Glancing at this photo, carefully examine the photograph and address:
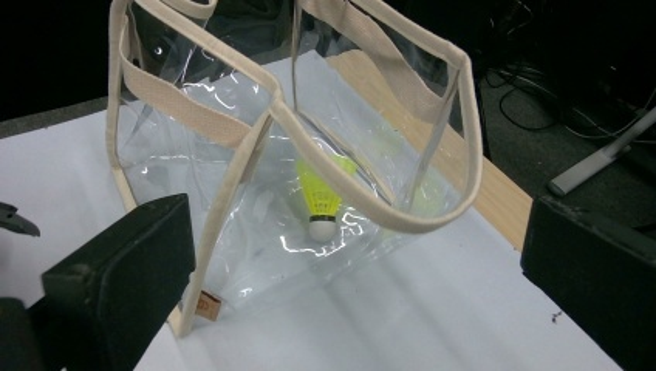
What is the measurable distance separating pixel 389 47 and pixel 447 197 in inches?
7.75

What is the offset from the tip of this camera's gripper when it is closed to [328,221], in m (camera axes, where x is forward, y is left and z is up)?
(0.214, 0.008, -0.029)

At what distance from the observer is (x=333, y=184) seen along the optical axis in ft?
0.466

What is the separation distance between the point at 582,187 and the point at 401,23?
1381mm

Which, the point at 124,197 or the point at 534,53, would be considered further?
the point at 534,53

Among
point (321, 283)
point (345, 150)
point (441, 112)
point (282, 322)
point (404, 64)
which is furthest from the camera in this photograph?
point (345, 150)

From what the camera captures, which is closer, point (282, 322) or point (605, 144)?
point (282, 322)

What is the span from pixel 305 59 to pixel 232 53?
1.039 ft

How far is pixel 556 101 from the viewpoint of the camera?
4.950 ft

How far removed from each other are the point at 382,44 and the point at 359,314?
0.230 meters

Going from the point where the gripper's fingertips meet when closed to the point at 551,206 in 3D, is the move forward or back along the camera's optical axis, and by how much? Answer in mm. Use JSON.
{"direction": "back", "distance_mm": 32}

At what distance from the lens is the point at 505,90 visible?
1.523 m

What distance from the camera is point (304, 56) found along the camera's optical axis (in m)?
0.518

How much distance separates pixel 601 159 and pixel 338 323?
1.473 meters

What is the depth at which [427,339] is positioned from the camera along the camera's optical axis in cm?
29.1

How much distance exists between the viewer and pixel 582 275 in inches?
2.86

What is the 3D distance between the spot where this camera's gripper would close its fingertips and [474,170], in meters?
0.070

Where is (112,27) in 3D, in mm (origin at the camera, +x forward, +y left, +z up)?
(257, 166, 122)

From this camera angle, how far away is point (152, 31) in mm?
246

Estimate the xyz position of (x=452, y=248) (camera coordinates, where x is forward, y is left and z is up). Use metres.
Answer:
(0.346, -0.129, -0.065)

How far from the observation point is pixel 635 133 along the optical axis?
1218 mm

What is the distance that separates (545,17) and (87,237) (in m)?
1.840

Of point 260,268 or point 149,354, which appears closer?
point 149,354

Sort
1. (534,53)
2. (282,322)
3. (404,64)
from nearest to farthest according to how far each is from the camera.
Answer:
(404,64) → (282,322) → (534,53)

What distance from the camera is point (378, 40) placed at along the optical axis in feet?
0.879

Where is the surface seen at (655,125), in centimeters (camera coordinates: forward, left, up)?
(121.8, -119.2, 21.5)

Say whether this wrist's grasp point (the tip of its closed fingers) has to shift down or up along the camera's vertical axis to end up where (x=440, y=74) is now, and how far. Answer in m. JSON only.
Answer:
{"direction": "up", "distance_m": 0.076}
